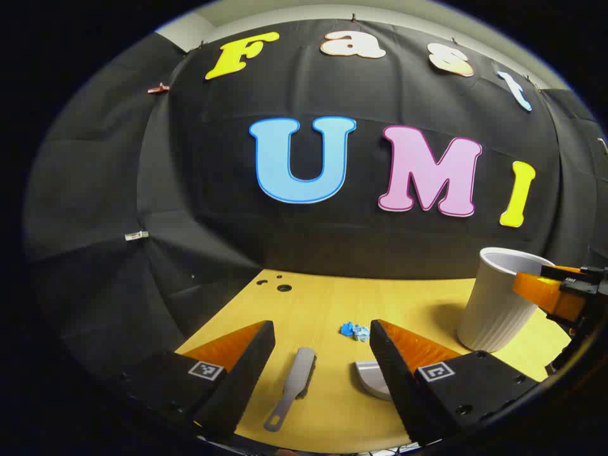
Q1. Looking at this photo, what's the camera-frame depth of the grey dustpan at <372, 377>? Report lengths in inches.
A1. 10.8 in

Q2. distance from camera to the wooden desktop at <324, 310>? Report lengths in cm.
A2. 56.7 cm

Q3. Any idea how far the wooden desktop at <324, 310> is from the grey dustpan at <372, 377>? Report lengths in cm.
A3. 30.4 cm

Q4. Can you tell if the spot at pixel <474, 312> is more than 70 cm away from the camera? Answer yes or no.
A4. no

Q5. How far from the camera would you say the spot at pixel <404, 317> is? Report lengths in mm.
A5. 489 mm

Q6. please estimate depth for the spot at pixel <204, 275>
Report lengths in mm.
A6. 759 mm

